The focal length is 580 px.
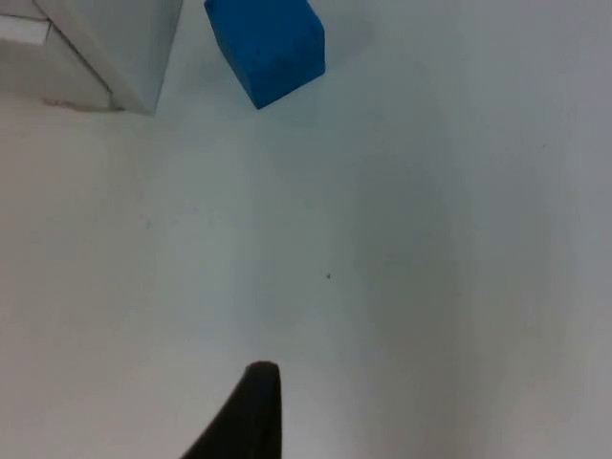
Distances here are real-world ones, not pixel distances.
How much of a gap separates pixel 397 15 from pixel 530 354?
220mm

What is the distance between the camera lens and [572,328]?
0.322m

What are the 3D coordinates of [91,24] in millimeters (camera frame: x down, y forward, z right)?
(-103, 273, -99)

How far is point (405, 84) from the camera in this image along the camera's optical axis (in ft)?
1.181

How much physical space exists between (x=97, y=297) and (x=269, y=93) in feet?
0.517

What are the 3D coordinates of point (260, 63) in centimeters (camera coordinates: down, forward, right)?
(-9.9, 31.6, -2.4)

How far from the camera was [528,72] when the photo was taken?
357mm

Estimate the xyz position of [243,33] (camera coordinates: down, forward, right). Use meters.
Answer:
(-0.115, 0.318, -0.033)

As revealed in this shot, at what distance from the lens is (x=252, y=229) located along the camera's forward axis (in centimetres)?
34.6

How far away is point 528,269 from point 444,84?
122 millimetres

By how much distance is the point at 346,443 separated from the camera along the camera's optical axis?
31.6 cm

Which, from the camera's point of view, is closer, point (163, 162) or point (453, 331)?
point (453, 331)

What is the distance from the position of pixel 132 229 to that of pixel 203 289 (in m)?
0.058

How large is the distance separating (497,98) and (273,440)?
0.307 meters

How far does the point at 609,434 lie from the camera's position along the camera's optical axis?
12.15 inches

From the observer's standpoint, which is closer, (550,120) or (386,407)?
(386,407)

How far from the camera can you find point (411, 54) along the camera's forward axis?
0.364 metres

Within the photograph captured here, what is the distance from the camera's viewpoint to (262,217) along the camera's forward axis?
0.347 m

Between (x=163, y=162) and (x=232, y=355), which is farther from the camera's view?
(x=163, y=162)

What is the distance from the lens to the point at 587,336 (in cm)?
32.0

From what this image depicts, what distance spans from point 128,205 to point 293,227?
101mm
